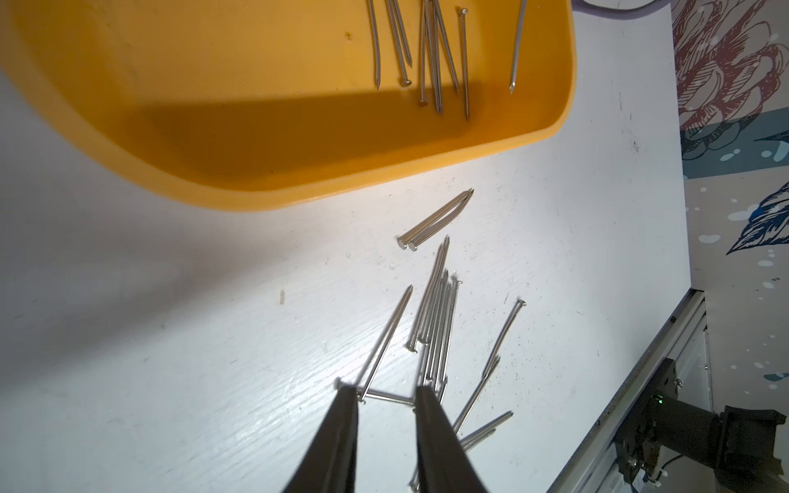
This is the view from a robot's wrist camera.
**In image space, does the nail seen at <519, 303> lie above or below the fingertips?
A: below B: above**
B

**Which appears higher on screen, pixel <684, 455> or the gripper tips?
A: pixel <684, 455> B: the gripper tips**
B

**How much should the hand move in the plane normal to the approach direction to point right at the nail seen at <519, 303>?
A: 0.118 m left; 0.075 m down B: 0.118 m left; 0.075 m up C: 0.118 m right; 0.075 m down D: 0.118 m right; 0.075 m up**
C

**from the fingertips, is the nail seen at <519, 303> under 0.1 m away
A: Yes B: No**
B

